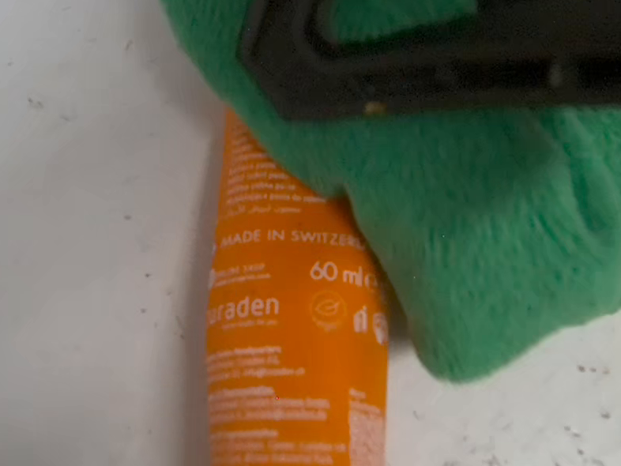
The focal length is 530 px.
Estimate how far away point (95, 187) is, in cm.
11.6
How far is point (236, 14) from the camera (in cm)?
8.8
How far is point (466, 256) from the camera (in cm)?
8.5
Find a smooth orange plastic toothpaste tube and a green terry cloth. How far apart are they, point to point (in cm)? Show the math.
Smooth orange plastic toothpaste tube: at (294, 289), depth ≈ 9.3 cm
Green terry cloth: at (531, 216), depth ≈ 8.3 cm
Difference across the image ≈ 3.8 cm
Depth difference = 9.3 − 8.3 = 1.0 cm
Distance = √(difference across the image² + depth difference²) = √(3.8² + 1.0²) = 3.9 cm
